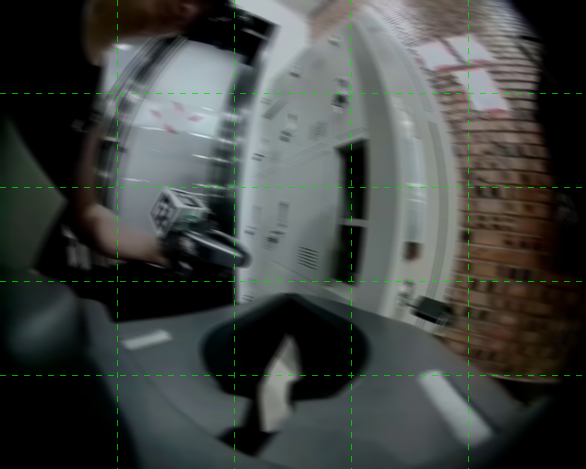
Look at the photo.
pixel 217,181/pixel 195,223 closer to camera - pixel 195,223
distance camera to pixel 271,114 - 0.724 m
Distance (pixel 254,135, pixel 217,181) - 0.400 m
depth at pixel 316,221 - 0.438 m
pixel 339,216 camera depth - 0.409 m
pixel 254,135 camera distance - 0.805 m
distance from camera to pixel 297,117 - 0.522 m
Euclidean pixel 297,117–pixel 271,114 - 0.347 m
